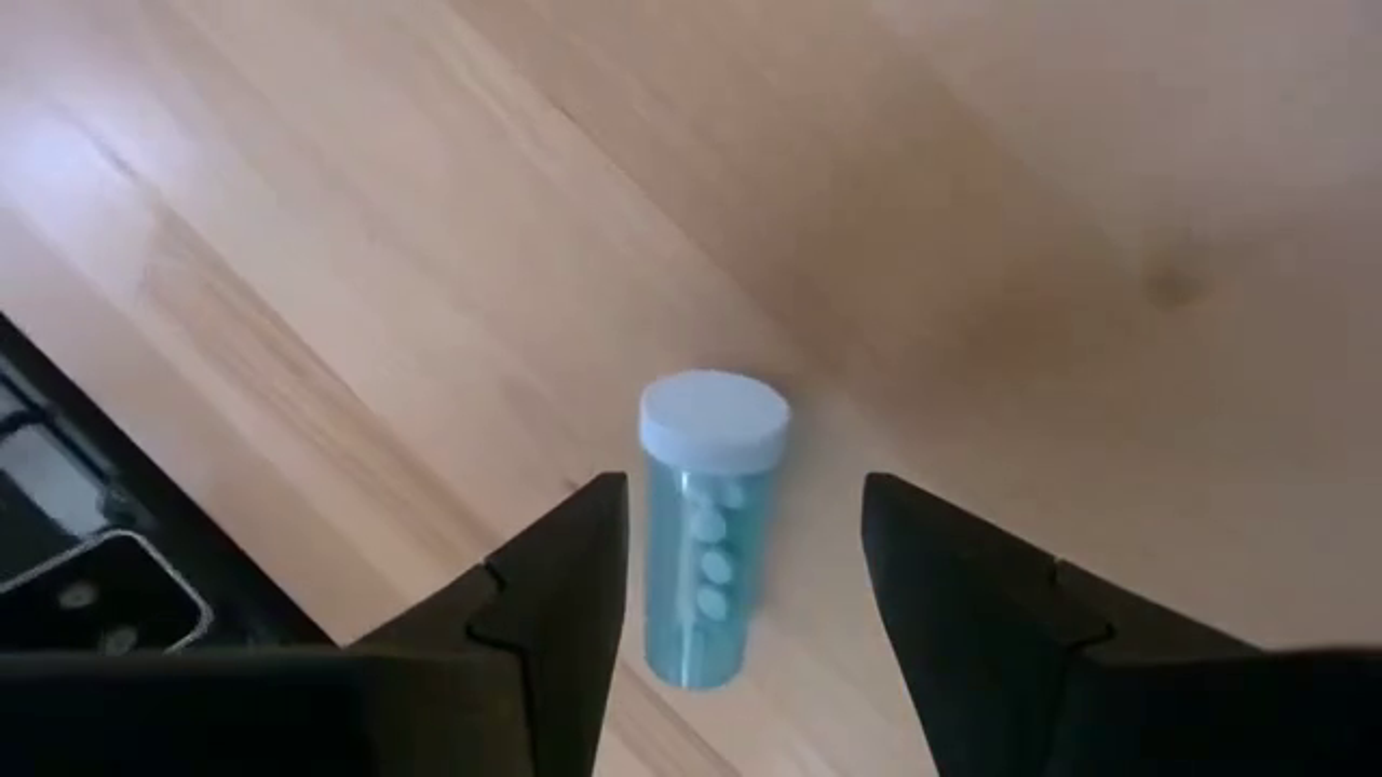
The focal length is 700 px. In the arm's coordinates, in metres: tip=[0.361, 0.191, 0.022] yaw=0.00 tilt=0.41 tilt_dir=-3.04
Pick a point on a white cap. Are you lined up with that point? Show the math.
White cap: at (713, 413)
Going straight down, the gripper lands at: (783, 460)
Gap right in the picture ≈ -0.013 m
Gap up in the picture ≈ 0.006 m
Picture right, in the arm's axes = (cos(yaw), sin(yaw)) = (cos(0.00), sin(0.00)) = (1.000, 0.000)
Picture up, in the arm's axes = (-sin(yaw), cos(yaw)) = (0.000, 1.000)
Move = gap right × picture right + gap up × picture up = -0.013 × (1.000, 0.000) + 0.006 × (0.000, 1.000) = (-0.013, 0.006) m
Goal = tip + move = (0.361, 0.191) + (-0.013, 0.006) = (0.348, 0.197) m
Length of the move = √((-0.013)² + 0.006²) = 0.014 m
Lined up (within 0.02 m)? 0.014 < 0.02, so yes
